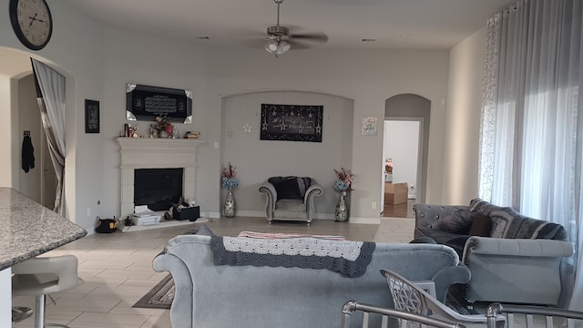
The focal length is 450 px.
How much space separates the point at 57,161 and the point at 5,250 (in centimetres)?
503

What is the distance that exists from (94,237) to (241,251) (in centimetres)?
448

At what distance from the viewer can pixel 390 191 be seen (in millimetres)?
10969

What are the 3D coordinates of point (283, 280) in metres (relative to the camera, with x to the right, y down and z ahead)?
(-0.05, 0.74, 2.88)

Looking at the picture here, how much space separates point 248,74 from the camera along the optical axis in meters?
8.33

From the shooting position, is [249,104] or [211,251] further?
[249,104]

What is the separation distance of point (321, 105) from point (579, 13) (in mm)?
5087

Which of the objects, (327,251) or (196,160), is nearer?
(327,251)

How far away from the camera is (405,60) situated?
8.11m

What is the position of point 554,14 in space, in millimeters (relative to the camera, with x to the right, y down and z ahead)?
(2458, -1402, 4203)

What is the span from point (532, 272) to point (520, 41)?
8.30ft

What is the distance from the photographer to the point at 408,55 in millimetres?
8102

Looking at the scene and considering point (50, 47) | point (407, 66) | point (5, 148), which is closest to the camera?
point (50, 47)

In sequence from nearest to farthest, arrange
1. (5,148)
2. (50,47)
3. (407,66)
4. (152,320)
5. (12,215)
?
(12,215) → (152,320) → (50,47) → (5,148) → (407,66)

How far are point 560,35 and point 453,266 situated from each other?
260cm

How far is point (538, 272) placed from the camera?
3840 mm

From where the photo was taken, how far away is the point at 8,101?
6.71 m

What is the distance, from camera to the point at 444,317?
1.81 meters

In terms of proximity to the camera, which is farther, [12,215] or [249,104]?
[249,104]

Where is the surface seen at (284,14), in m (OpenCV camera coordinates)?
(-0.09, -1.96, 5.88)

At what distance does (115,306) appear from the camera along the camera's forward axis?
3.92 meters

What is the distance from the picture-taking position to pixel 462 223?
16.9 feet

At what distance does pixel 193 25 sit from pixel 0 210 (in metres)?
4.52
